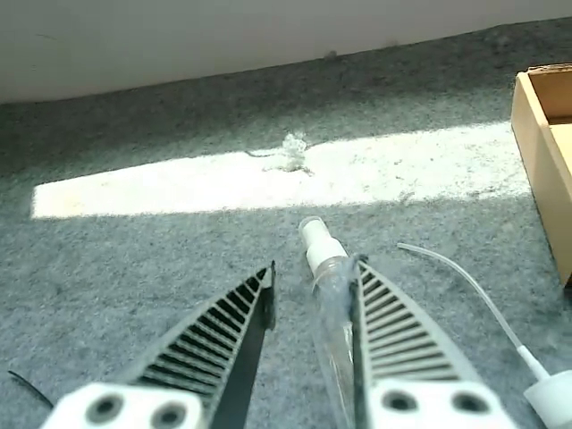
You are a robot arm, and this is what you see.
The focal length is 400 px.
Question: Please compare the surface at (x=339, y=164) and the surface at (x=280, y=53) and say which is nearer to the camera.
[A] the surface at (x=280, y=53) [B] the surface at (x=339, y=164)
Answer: B

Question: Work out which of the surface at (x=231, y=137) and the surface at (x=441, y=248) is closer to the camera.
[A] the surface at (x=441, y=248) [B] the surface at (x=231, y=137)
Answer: A

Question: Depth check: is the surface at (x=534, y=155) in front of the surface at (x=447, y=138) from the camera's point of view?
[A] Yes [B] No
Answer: A

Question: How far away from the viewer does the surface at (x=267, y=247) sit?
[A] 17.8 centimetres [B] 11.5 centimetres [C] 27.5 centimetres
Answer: C

